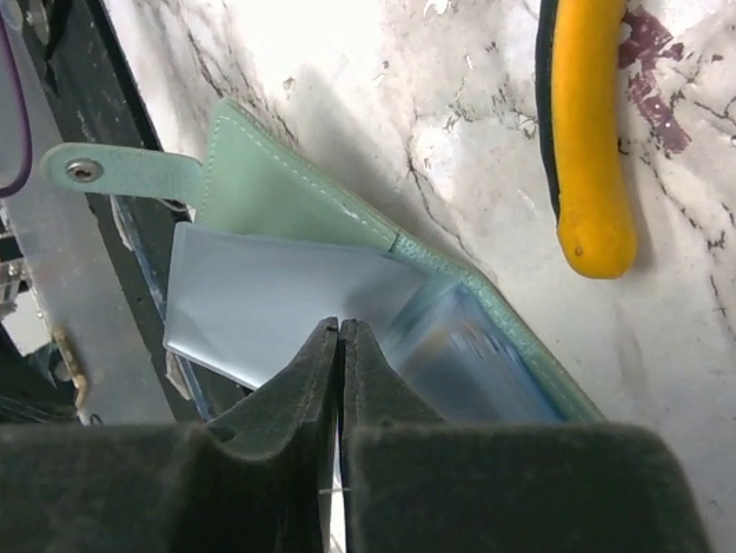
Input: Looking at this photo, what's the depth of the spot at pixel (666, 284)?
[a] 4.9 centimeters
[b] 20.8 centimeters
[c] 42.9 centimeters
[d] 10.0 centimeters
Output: d
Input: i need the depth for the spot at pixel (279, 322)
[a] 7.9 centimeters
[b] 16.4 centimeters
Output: b
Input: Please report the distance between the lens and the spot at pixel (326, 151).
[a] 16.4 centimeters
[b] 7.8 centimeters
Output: a
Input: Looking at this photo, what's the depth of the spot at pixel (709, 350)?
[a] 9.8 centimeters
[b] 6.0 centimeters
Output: a
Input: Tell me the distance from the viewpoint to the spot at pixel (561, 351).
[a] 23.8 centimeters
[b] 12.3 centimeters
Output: b
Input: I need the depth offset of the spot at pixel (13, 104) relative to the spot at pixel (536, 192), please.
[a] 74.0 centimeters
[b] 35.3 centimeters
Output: b
